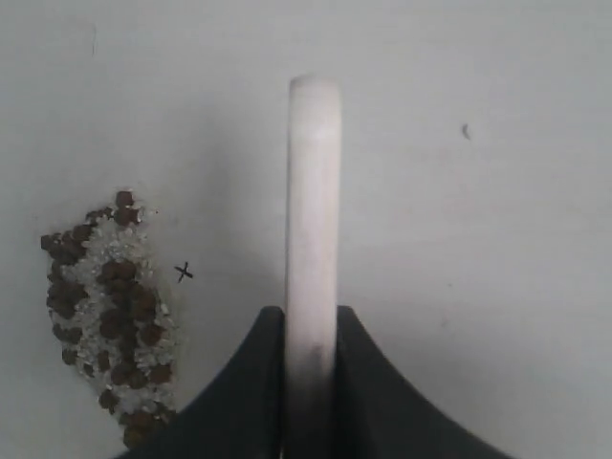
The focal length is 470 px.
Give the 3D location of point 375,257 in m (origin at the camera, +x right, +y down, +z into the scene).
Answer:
(0.024, 0.016, 0.159)

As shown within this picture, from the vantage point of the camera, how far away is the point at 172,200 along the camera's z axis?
0.21 metres

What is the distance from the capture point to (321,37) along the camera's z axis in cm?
16.8

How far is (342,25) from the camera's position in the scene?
0.16 m

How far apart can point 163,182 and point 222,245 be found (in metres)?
0.04

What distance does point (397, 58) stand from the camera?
0.15 meters

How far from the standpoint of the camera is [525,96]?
0.13 m

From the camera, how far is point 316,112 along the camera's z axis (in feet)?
0.28

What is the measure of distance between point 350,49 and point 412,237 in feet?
0.22

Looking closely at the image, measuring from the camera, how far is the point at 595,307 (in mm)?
126

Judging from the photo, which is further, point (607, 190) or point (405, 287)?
point (405, 287)

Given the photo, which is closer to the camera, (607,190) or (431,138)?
(607,190)

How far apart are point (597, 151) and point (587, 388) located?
0.208 ft

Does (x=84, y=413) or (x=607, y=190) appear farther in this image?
(x=84, y=413)

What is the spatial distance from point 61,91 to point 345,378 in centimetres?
23.1

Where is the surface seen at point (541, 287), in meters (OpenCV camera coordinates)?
(0.066, 0.021, 0.133)

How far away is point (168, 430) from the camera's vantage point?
68mm

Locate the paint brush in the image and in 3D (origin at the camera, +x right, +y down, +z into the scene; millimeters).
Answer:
(315, 220), at (2, 2, 87)
